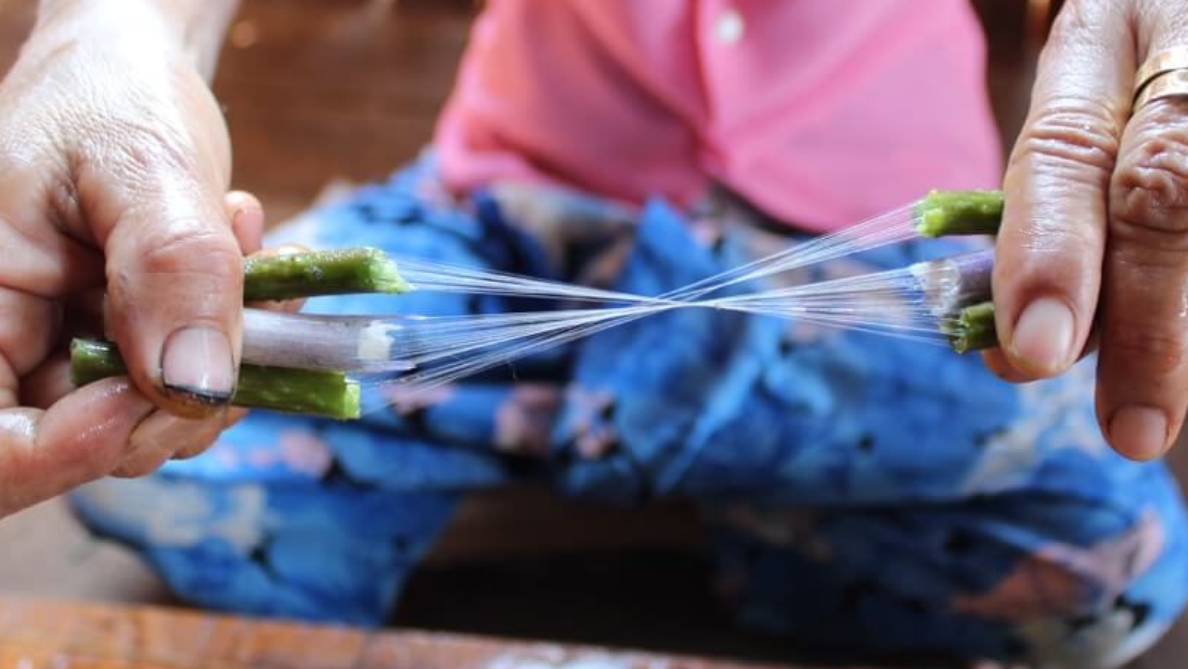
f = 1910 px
1. Which sits in front relative to the camera, the spot at (113, 390) or the spot at (977, 399)?
A) the spot at (977, 399) B) the spot at (113, 390)
B
2. In this picture, how far from the camera is the spot at (930, 393)?
A) 27.9 cm B) 60.6 cm
B
3. Tell me the distance from the camera to the green lotus stem at (245, 383).
A) 20.8 cm B) 41.4 cm C) 10.5 cm D) 82.5 cm
B
4. Distance of the spot at (1039, 537) from the lens?
A) 127.7 cm B) 61.5 cm
B
5. Can you measure the spot at (1039, 537) to the green lotus stem at (245, 383)?
A) 62.1 cm B) 130.1 cm C) 14.2 cm D) 29.7 cm
D
